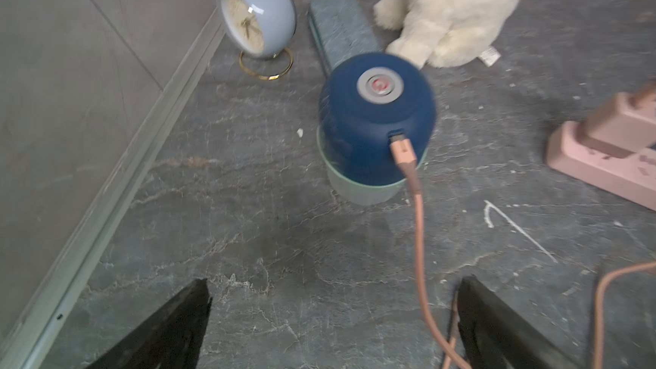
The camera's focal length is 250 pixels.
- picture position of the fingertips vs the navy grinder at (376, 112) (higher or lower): lower
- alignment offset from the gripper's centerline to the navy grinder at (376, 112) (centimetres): right 3, up 4
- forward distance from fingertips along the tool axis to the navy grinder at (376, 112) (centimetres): 9
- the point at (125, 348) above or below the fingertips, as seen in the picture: below
